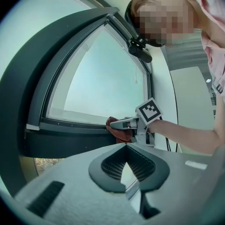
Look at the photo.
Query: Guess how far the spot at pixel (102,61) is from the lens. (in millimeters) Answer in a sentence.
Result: The spot at pixel (102,61) has a depth from the camera of 328 mm.
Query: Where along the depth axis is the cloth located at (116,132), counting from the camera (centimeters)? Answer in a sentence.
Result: The camera sees the cloth located at (116,132) at a depth of 24.5 cm.
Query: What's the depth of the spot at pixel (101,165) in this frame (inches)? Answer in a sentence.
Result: In this image, the depth of the spot at pixel (101,165) is roughly 2.3 in.
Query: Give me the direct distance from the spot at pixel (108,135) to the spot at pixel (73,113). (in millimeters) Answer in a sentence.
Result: Measured in 3D, the distance from the spot at pixel (108,135) to the spot at pixel (73,113) is 168 mm.
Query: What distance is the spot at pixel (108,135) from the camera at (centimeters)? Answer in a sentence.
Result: In camera coordinates, the spot at pixel (108,135) has a depth of 26.8 cm.
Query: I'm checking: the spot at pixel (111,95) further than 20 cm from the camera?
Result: yes
